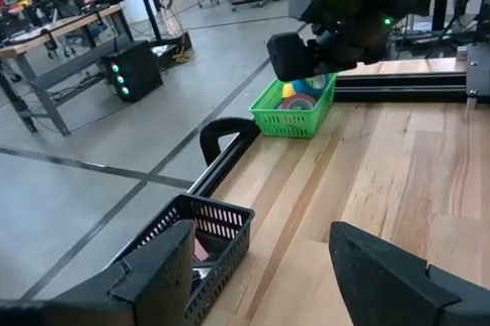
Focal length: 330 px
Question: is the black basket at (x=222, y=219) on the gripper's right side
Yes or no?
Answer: No

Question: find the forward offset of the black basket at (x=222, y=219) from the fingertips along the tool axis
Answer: Approximately 24.5cm

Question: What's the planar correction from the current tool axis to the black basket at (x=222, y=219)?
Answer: 2.5cm to the left, 11.0cm down

